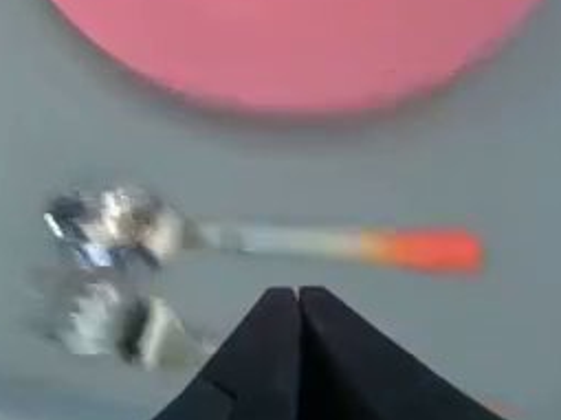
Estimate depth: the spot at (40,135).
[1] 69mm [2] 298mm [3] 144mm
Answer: [2]
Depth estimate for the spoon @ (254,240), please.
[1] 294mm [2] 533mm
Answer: [1]
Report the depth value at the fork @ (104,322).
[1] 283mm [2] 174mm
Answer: [1]
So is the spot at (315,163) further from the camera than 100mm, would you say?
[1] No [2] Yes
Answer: [2]
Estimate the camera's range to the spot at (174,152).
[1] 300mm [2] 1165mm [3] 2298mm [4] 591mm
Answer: [1]
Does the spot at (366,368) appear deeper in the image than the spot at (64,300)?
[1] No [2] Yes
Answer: [1]
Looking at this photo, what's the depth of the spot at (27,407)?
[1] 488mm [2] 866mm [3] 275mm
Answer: [3]
